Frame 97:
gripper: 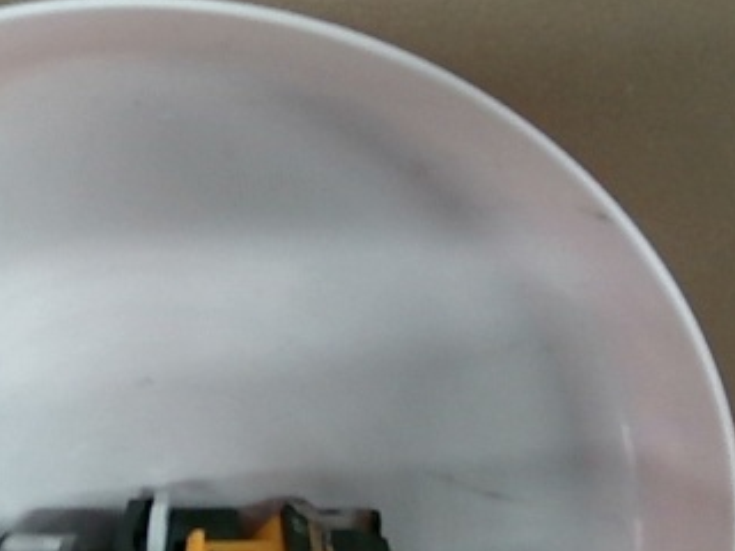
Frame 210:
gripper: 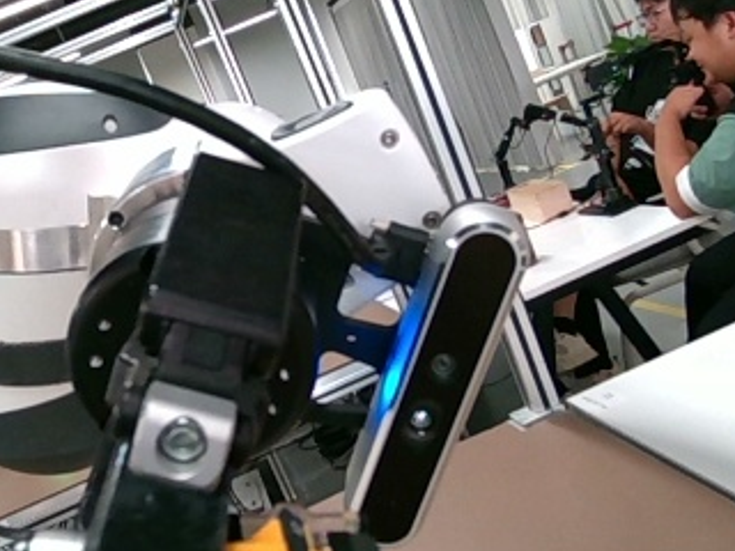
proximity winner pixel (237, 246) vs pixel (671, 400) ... Pixel (237, 246).
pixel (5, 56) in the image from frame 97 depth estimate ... 11.9 cm.
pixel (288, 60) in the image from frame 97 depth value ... 12.3 cm.
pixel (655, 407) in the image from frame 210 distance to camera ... 125.3 cm.
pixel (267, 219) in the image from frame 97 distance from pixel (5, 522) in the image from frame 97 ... 7.1 cm.
